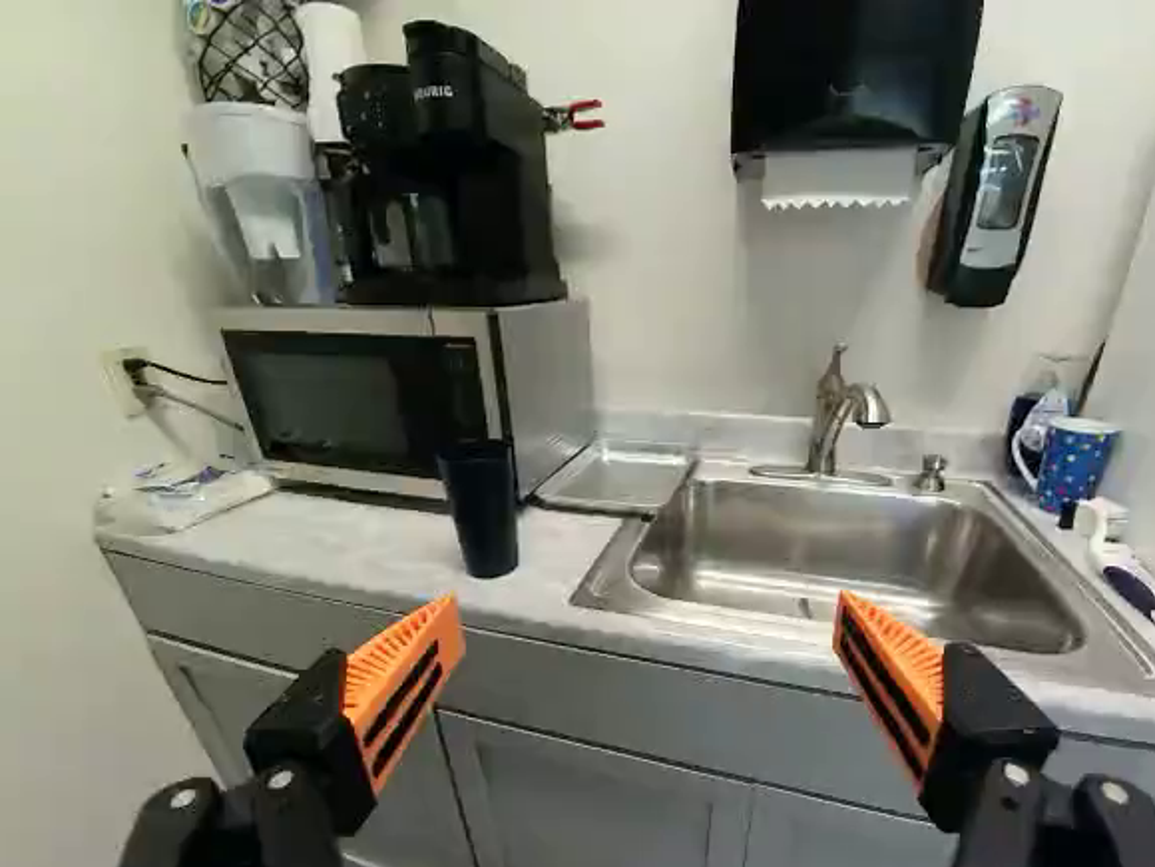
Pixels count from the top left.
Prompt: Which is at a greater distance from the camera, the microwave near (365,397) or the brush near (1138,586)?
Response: microwave

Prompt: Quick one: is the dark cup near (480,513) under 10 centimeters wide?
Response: Yes

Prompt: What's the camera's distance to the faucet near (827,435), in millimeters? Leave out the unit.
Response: 862

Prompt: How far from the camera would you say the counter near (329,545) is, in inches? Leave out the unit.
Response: 27.7

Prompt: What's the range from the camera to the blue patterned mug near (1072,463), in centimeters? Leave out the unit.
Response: 73.2

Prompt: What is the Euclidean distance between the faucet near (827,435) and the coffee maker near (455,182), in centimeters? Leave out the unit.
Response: 73.7

